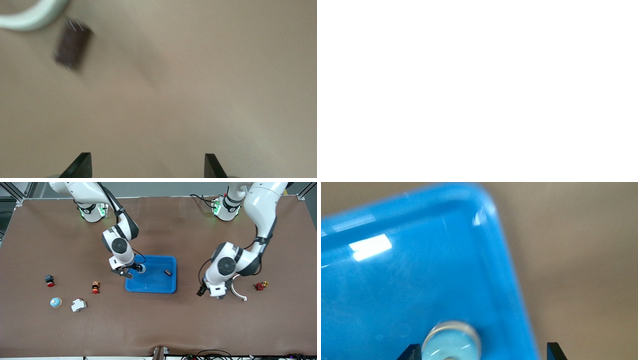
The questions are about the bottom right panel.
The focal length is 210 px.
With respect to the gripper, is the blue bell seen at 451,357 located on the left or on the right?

In this image, the blue bell seen at 451,357 sits on the gripper's left.

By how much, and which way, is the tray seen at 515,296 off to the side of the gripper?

The arm's lateral step to align the jaws with the tray seen at 515,296 is 2.9 cm to the right.

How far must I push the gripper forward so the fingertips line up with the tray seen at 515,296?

The axial distance from the jaws to the tray seen at 515,296 is 5.3 cm.

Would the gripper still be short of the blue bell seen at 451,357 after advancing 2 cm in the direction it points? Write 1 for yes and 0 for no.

1

